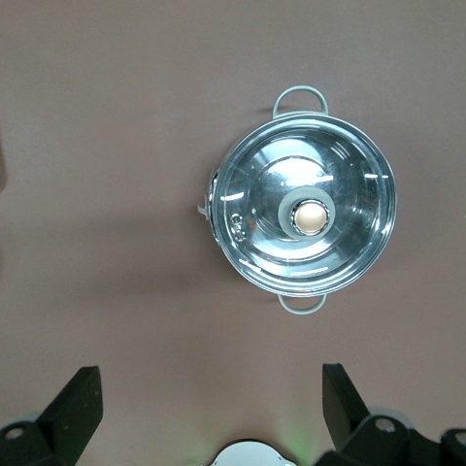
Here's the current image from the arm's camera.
Could you work out the full three-part move from my fingertips to the steel pot @ (300, 206)?
To get to the steel pot @ (300, 206): 88 mm right, 60 mm up and 291 mm forward.
